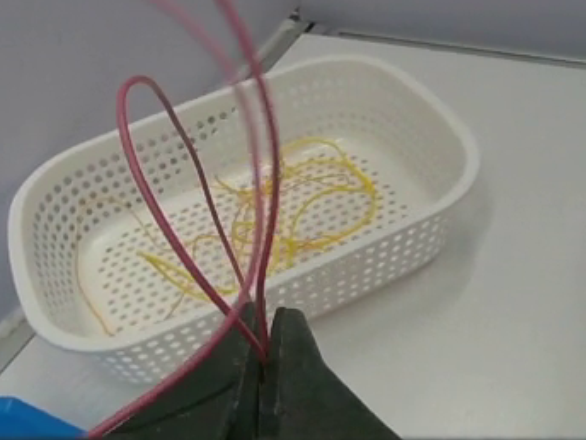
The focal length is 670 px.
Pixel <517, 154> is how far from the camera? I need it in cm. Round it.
62 centimetres
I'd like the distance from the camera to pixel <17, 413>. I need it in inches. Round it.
15 inches
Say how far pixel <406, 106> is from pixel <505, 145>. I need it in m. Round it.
0.11 metres
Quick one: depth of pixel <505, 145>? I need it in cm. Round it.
63 centimetres
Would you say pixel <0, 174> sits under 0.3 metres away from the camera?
No
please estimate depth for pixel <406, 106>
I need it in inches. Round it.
23 inches
